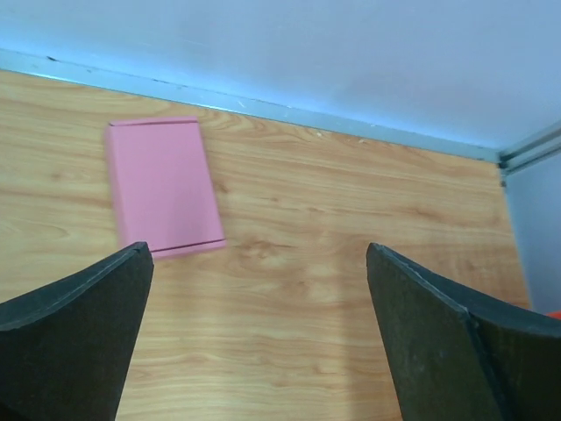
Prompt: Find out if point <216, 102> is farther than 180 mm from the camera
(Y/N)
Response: Y

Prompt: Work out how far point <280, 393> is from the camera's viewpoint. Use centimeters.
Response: It's 33.4 cm away.

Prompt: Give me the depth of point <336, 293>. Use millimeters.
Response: It's roughly 386 mm from the lens.

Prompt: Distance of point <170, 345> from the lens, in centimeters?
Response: Roughly 31.2 cm.

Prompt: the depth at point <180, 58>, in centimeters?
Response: Somewhere near 36.9 cm.

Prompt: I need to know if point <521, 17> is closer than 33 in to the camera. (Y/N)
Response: Y

